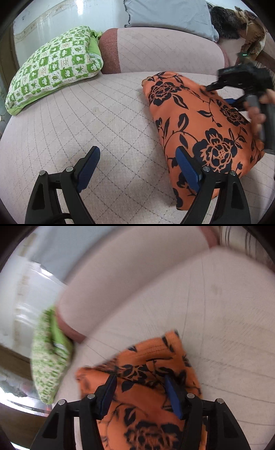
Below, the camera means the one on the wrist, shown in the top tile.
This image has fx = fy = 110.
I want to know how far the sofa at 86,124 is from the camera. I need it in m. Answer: around 0.210 metres
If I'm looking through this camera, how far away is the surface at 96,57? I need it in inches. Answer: around 12.7 inches
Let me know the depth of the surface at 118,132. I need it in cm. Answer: around 19.8 centimetres
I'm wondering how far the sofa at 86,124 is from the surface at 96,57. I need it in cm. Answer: around 26.7 centimetres
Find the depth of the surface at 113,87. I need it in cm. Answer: around 31.6 centimetres
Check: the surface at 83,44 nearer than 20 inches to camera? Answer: yes
